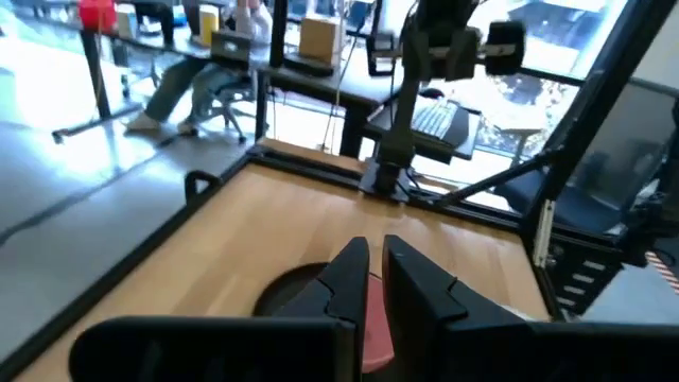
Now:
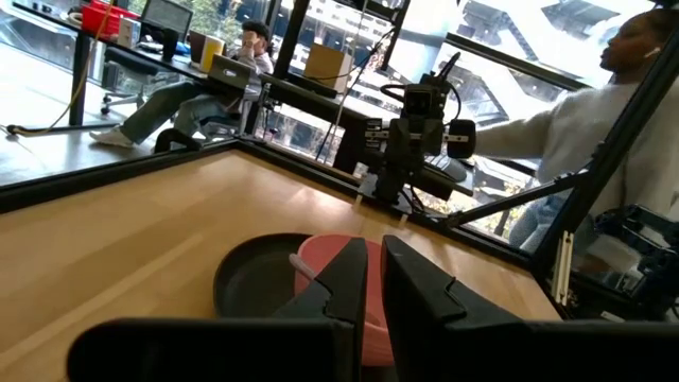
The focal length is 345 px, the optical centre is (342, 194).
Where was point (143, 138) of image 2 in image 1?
[167, 116]
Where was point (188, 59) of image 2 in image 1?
[188, 32]
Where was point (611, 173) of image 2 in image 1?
[584, 146]
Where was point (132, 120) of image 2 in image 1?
[153, 103]
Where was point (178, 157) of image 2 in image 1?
[205, 197]
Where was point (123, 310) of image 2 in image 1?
hidden
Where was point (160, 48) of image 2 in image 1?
[159, 29]
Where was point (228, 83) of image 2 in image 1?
[231, 57]
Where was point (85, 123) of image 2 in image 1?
[113, 112]
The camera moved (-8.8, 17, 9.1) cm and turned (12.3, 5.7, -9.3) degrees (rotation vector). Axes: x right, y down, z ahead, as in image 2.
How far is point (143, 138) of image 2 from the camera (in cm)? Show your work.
Same point in image 1: (167, 116)
Lens distortion: small
Without the rotation = (167, 116) rotated by (-12.3, -5.7, 9.3) degrees = (138, 159)
Shift in y = 159 - 138 = 21 px
Pixels from centre = 159 - 194 = -35 px
Depth = (focal length × move down - pixels from centre × move ahead) / shift = (345 × 17 - (-35) × 9.1) / 21 = (5865 - (-318.5)) / 21 = 6183.5 / 21 = 294.5 cm
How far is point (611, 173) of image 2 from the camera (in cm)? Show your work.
Same point in image 1: (584, 146)
Lens distortion: small
Without the rotation = (584, 146) rotated by (-12.3, -5.7, 9.3) degrees = (535, 256)
Shift in y = 256 - 173 = 83 px
Pixels from centre = 256 - 194 = 62 px
Depth = (focal length × move down - pixels from centre × move ahead) / shift = (345 × 17 - 62 × 9.1) / 83 = (5865 - 564.2) / 83 = 5300.8 / 83 = 63.9 cm
